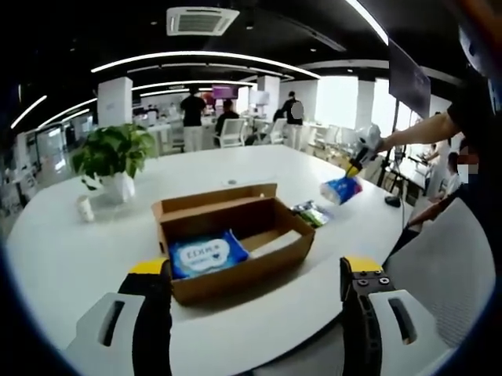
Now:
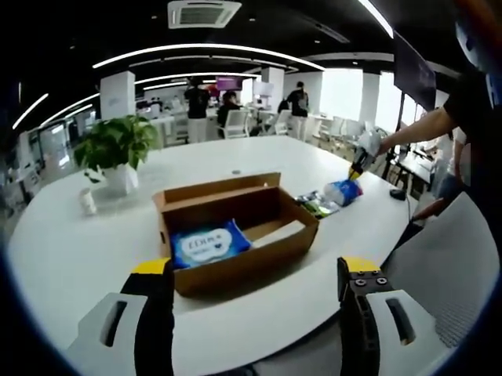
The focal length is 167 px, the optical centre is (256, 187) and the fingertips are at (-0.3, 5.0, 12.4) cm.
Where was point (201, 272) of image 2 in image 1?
[199, 282]
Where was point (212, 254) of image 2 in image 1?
[210, 264]
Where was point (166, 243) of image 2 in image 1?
[165, 253]
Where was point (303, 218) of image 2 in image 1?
[299, 227]
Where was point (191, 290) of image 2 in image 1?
[190, 299]
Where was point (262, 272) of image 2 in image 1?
[260, 281]
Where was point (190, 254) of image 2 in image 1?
[189, 264]
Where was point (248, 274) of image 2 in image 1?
[246, 283]
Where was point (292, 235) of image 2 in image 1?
[289, 245]
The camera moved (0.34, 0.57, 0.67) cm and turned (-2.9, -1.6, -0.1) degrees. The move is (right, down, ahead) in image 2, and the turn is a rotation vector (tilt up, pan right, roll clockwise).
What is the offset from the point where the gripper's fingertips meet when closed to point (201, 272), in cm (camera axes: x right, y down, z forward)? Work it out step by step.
Match in image 1: (199, 282)
Lens distortion: too large to triangulate
Estimated depth ≈ 22.2 cm
Right of the camera ≈ -8.5 cm
Down from the camera ≈ 13.1 cm
From the fingertips = (right, down, depth) - fingertips = (-8.5, 13.1, 22.2) - (-0.3, 5.0, 12.4) = (-8.2, 8.1, 9.8) cm
Between the fingers? no
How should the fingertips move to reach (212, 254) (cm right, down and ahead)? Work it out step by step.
Match in image 1: (210, 264)
Lens distortion: small
Corrected for the turn = (210, 264) rotated by (2.9, 1.6, 0.1) degrees = (216, 253)
Shift in x = 216 - 212 = 4 px, too small to triangulate
Estimated depth ≈ 30.1 cm
Right of the camera ≈ -8.7 cm
Down from the camera ≈ 13.2 cm
From the fingertips = (right, down, depth) - fingertips = (-8.7, 13.2, 30.1) - (-0.3, 5.0, 12.4) = (-8.4, 8.2, 17.7) cm
Between the fingers? no
